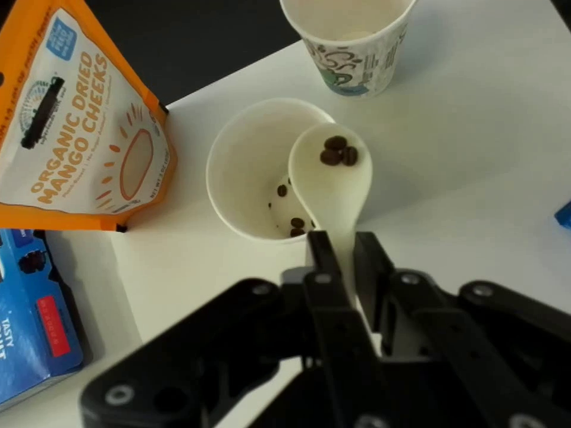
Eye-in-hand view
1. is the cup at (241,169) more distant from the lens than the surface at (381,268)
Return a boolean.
true
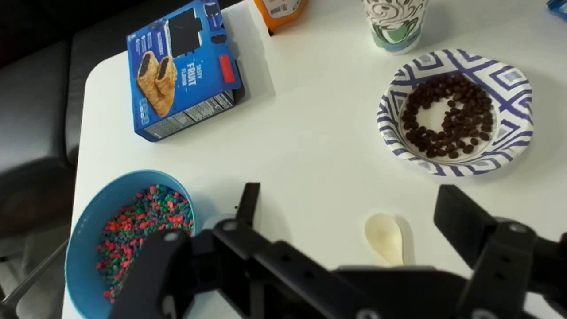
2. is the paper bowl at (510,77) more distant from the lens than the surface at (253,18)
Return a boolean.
false
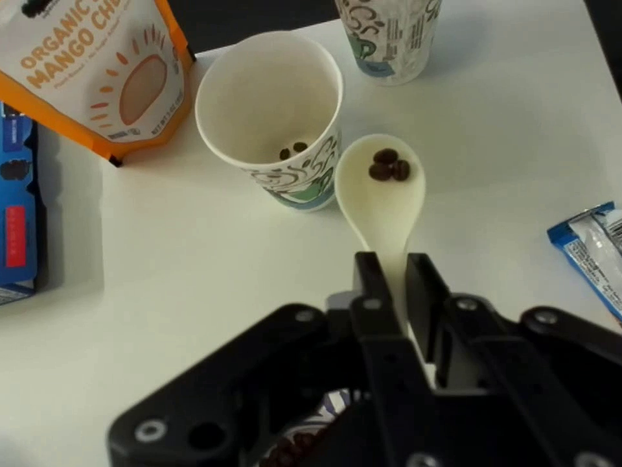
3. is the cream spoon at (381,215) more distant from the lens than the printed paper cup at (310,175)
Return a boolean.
false
